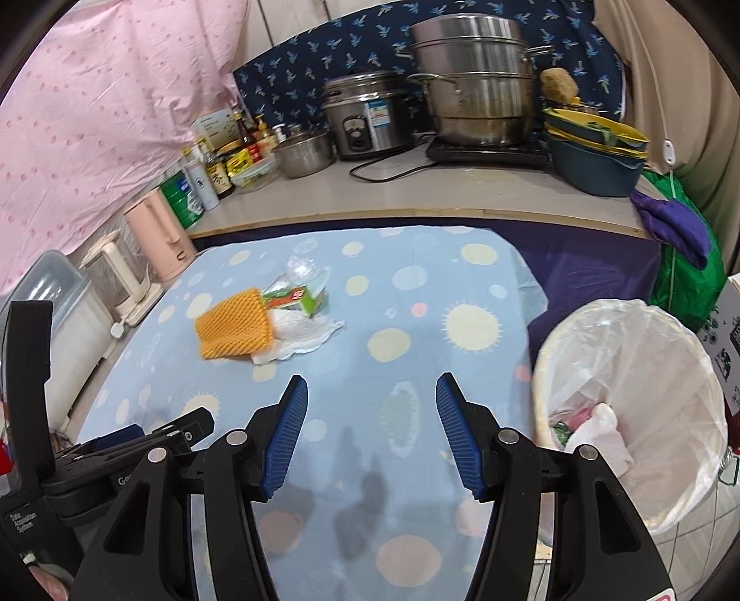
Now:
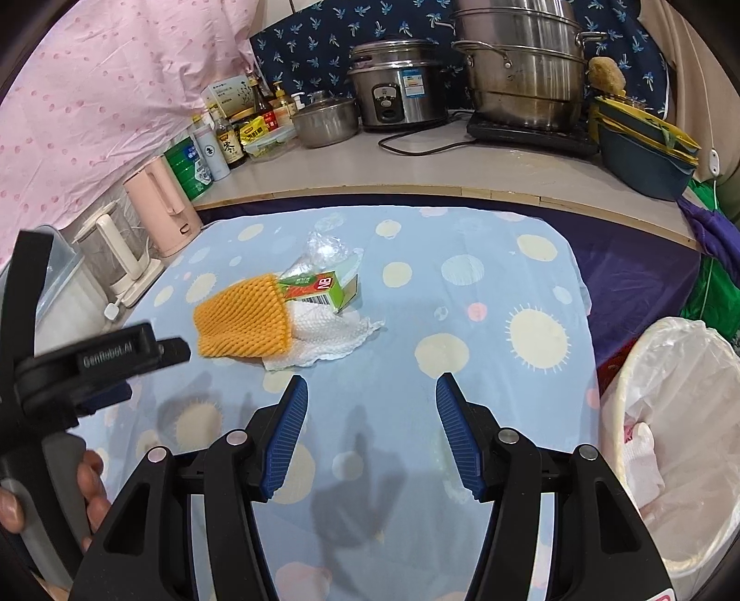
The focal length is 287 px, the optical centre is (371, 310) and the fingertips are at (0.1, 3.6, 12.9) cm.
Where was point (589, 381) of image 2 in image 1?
[519, 359]
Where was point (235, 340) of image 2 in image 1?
[229, 342]
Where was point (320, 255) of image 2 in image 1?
[296, 273]
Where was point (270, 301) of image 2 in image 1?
[255, 308]
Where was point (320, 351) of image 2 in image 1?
[295, 346]
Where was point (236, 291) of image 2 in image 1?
[228, 303]
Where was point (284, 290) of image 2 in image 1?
[267, 301]
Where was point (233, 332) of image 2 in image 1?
[227, 336]
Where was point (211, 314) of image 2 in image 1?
[209, 324]
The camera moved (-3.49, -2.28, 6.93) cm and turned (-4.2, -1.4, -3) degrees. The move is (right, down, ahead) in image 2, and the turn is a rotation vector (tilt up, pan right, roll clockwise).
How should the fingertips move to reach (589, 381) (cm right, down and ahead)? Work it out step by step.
In image 1: (519, 359)
Lens distortion: too large to triangulate
Depth ≈ 18.9 cm
Right of the camera ≈ 18.7 cm
Down from the camera ≈ 6.1 cm
From the fingertips = (right, down, depth) - fingertips = (18.7, 6.1, 18.9) - (0.1, 3.6, 12.9) = (18.6, 2.5, 6.0) cm
If I closed now, would that point be between the fingertips? no
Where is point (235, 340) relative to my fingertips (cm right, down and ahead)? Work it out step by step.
In image 1: (229, 342)
Lens distortion: small
Without the rotation = (229, 342) rotated by (4.2, 1.4, 3) degrees = (237, 313)
Shift in y = 313 - 340 = -27 px
Pixels from centre = 313 - 310 = 3 px
Depth = (focal length × move down - pixels from centre × move ahead) / shift = (287 × (-2.28) - 3 × 6.93) / (-27) = (-654.36 - 20.79) / (-27) = -675.15 / (-27) = 25.0 cm
Right of the camera ≈ -13.0 cm
Down from the camera ≈ 2.8 cm
From the fingertips = (right, down, depth) - fingertips = (-13.0, 2.8, 25.0) - (0.1, 3.6, 12.9) = (-13.1, -0.8, 12.1) cm
If I closed now, would that point be between the fingertips? no
